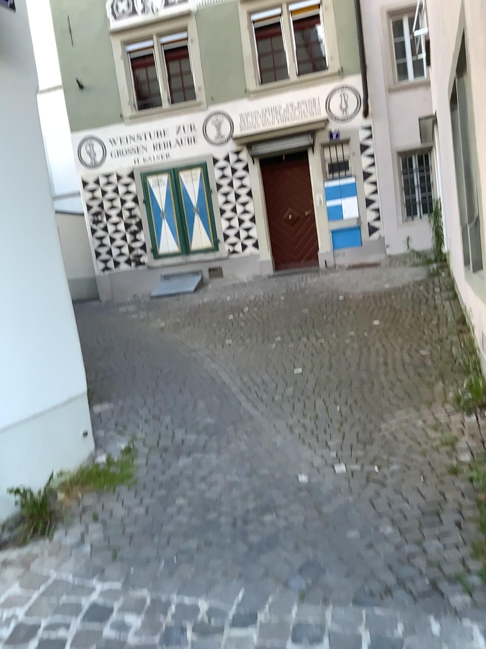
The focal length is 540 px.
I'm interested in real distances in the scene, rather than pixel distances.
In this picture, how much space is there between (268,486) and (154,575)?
80cm

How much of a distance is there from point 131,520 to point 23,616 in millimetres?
615

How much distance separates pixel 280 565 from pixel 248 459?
3.12ft

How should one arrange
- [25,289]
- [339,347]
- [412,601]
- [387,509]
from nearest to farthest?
[412,601] → [387,509] → [25,289] → [339,347]

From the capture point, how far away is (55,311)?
289 centimetres

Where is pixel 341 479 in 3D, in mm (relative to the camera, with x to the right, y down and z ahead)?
(477, 771, 2576)

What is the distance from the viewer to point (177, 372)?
4602mm

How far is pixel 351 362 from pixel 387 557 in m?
2.64

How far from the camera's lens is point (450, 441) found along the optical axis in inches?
112

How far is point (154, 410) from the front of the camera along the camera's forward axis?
12.6ft

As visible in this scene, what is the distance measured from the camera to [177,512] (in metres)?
2.42

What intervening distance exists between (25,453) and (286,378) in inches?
95.7

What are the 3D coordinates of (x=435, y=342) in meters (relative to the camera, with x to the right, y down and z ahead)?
(1.53, 0.20, 4.26)

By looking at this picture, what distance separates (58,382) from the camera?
2.85 metres

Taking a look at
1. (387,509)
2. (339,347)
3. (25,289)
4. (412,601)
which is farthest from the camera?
(339,347)

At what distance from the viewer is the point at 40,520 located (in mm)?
2385

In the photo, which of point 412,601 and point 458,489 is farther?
point 458,489

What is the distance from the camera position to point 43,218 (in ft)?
9.32

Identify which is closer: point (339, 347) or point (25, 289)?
point (25, 289)

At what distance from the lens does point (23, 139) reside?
2771 millimetres

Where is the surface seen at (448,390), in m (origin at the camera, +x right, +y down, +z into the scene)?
(1.44, 0.51, 3.76)

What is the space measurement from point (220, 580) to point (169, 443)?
138 centimetres

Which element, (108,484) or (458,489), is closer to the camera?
(458,489)
